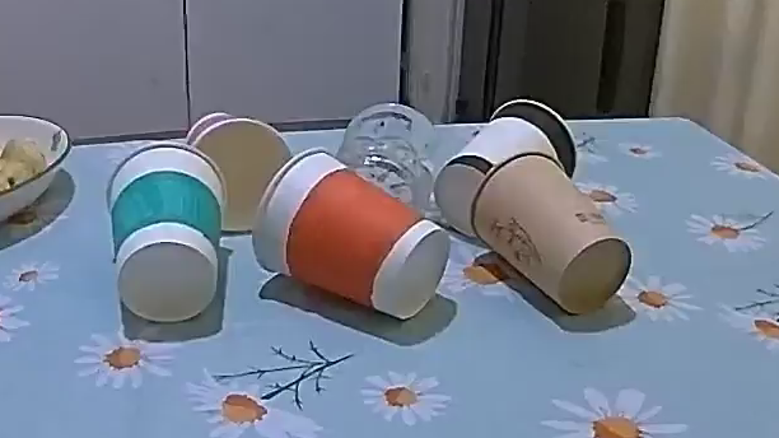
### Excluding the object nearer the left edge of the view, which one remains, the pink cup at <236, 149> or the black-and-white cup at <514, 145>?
the black-and-white cup

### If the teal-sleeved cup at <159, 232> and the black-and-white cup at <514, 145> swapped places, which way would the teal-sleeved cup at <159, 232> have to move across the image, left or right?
right

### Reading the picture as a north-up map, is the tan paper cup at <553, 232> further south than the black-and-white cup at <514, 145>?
yes

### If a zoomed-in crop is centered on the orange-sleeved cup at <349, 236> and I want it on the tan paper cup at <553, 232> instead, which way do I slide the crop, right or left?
right

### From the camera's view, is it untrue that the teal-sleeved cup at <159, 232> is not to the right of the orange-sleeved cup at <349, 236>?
no

